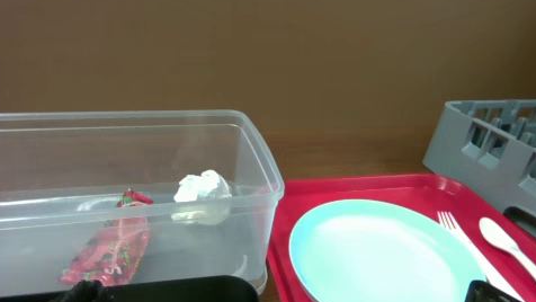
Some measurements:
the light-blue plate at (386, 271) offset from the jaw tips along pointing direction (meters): 0.205
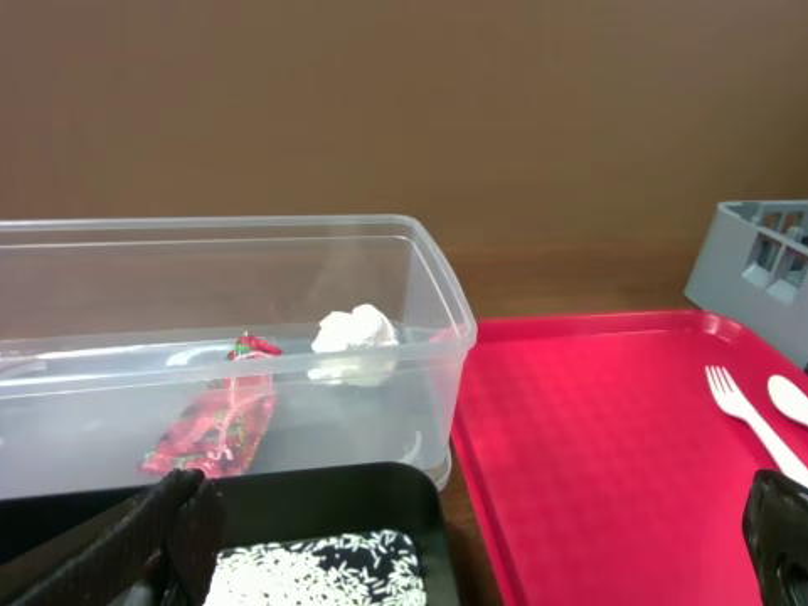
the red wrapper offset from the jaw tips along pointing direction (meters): 0.129
